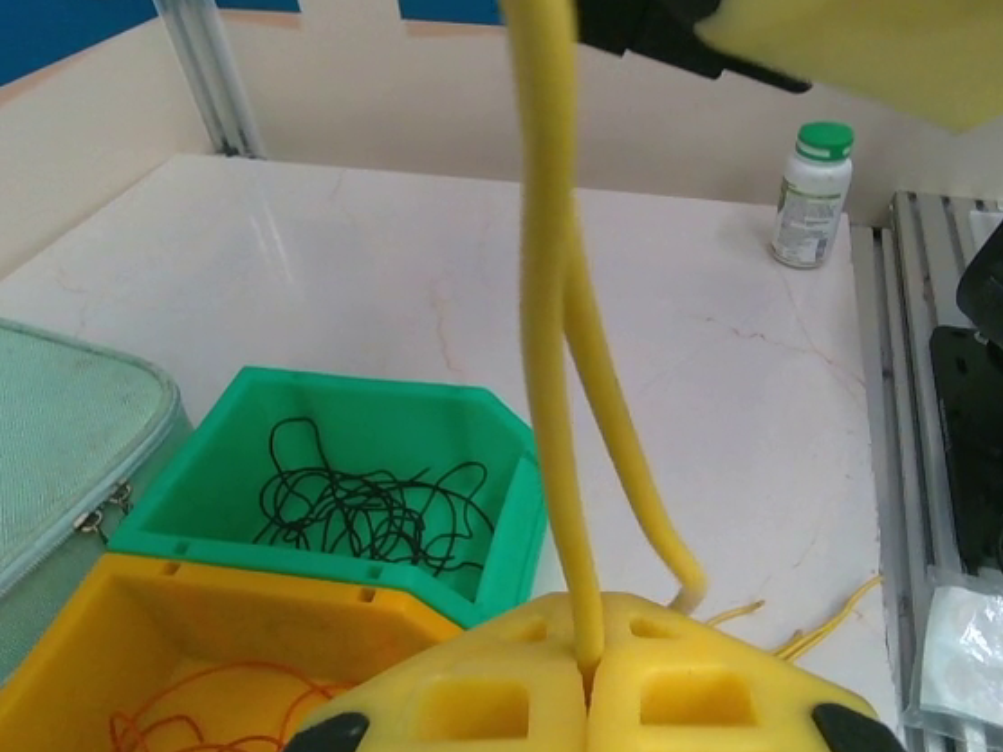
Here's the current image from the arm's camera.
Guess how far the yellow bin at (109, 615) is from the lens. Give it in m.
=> Estimated at 0.296 meters.
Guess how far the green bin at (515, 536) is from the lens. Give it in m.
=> Estimated at 0.351 meters.
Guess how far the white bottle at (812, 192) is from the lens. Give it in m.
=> Estimated at 0.537 meters.
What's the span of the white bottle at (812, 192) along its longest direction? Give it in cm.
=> Around 11.5 centimeters, longest side.
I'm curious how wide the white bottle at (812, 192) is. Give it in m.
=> Somewhere near 0.048 meters.
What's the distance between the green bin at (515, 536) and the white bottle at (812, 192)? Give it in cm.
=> roughly 35.4 centimeters
